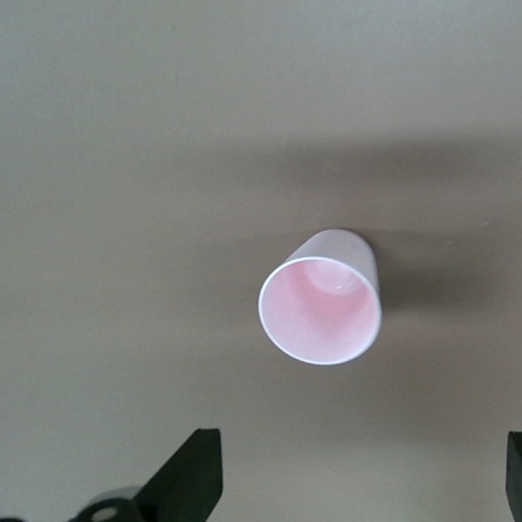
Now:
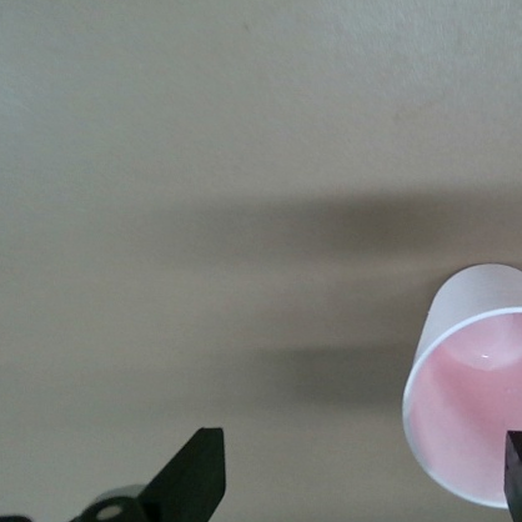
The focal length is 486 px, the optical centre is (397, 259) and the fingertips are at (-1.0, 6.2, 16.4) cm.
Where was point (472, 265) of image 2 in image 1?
[332, 228]
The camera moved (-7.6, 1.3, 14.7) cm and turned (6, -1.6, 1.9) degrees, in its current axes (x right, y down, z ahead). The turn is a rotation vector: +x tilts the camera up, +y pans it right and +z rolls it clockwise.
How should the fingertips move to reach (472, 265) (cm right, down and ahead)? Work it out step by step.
Match in image 1: (332, 228)
Lens distortion: small
With the camera's turn undone = (332, 228) rotated by (-6, 1.6, -1.9) degrees = (346, 281)
Disparity in x = 346 - 472 = -126 px
Pixels from centre = 346 - 397 = -51 px
Depth = (focal length × move right - pixels from centre × move ahead) / disparity = (486 × (-7.6) - (-51) × 14.7) / (-126) = (-3693.6 - (-749.7)) / (-126) = -2943.9 / (-126) = 23.4 cm
Right of the camera = (x - centre x) × depth / focal length = (472 - 397) × 23.4 / 486 = 3.6 cm
Down from the camera = (y - centre y) × depth / focal length = (265 - 259) × 23.4 / 486 = 0.3 cm
Offset = (right, down, depth) - fingertips = (3.6, 0.3, 23.4) - (-1.0, 6.2, 16.4) = (4.6, -5.9, 7.0) cm
Would closing now pinch that exact spot? no
